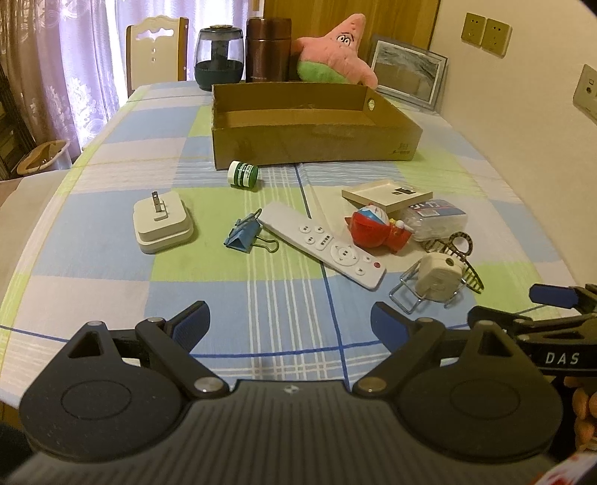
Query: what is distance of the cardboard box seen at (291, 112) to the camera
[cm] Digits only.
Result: 52.5
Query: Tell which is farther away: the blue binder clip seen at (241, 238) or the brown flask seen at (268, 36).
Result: brown flask
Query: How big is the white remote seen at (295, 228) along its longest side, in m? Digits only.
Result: 0.146
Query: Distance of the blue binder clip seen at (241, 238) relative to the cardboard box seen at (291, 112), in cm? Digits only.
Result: 35.7
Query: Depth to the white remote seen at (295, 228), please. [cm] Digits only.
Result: 29.3
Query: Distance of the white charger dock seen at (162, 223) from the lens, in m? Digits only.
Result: 0.264
